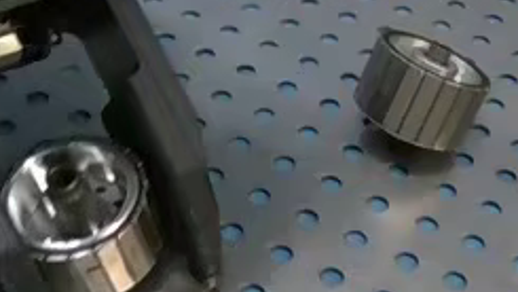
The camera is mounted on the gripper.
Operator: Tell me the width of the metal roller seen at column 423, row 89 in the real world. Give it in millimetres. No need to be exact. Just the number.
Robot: 35
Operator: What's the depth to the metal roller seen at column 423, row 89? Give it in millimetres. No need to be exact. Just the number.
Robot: 237
